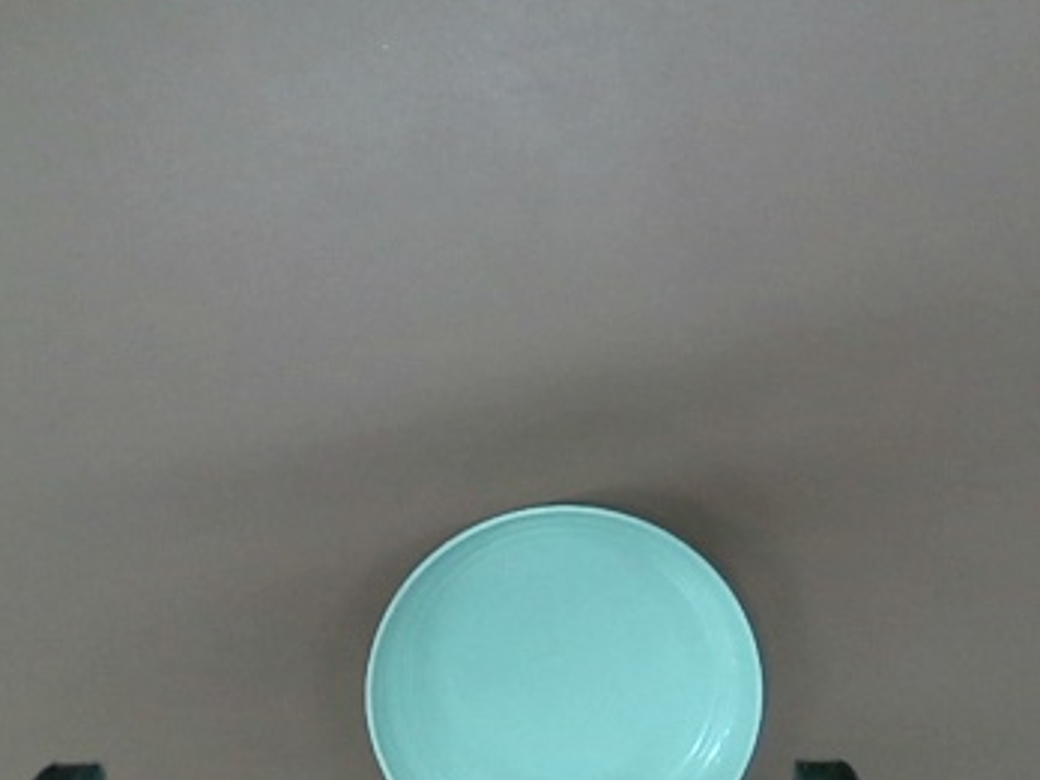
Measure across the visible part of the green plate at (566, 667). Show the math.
True size ≈ 19.6 cm
Edge pixels: (369, 693), (760, 693)
Apparent size = 760 - 369 = 391 px
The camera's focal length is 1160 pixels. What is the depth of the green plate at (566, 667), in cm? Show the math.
Distance from the camera = focal length × true size / apparent size = 1160 × 19.6 / 391 = 58.1 cm
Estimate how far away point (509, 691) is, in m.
0.59
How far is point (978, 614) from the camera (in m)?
0.60
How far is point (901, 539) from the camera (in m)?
0.59
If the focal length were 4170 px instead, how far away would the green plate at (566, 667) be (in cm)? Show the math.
Distance from the camera = focal length × true size / apparent size = 4170 × 19.6 / 391 = 209.0 cm
